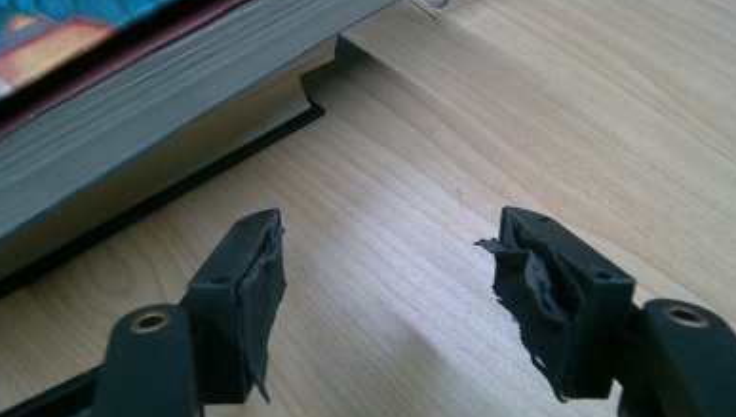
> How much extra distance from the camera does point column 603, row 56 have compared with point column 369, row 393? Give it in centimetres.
roughly 9.7 cm
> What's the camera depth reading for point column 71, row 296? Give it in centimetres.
roughly 11.9 cm
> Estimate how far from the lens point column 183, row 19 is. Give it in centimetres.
roughly 7.5 cm
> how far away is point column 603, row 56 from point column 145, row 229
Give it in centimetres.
roughly 22.7 cm
